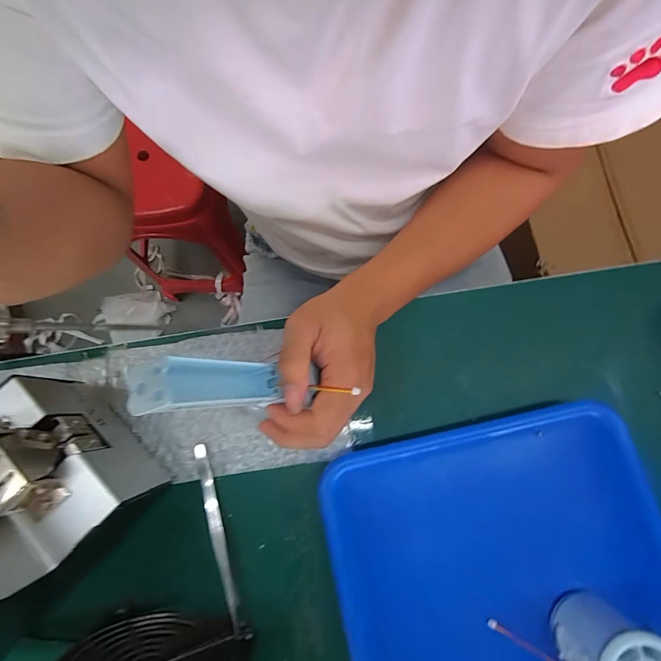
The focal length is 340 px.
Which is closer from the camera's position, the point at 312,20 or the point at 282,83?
the point at 312,20

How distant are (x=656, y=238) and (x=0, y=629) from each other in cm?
116.0

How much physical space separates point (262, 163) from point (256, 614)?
0.361m

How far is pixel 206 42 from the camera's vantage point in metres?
0.192

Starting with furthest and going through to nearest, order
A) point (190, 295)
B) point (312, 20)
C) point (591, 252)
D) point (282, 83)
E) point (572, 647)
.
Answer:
point (190, 295)
point (591, 252)
point (572, 647)
point (282, 83)
point (312, 20)

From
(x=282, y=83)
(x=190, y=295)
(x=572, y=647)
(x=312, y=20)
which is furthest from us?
(x=190, y=295)

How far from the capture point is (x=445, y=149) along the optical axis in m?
0.258

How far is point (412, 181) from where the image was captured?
0.294 m

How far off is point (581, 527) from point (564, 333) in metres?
0.168

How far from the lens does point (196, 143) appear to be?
24.5 centimetres

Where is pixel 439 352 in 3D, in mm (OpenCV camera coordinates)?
(100, 20, 313)

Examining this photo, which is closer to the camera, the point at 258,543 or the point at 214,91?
the point at 214,91

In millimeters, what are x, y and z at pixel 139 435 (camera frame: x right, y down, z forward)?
(-171, 94, 306)

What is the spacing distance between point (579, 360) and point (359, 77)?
0.299 m

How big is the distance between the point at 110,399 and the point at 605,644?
0.415m

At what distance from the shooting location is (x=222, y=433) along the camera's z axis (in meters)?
0.305

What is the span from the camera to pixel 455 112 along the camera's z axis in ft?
0.728

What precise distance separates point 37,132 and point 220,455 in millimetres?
264

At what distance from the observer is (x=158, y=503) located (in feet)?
0.994

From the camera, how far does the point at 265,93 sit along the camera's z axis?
0.218 metres

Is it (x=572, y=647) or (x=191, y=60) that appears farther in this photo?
(x=572, y=647)

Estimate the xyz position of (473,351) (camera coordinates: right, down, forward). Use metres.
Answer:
(0.132, 0.019, 0.315)

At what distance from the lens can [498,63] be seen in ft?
0.625
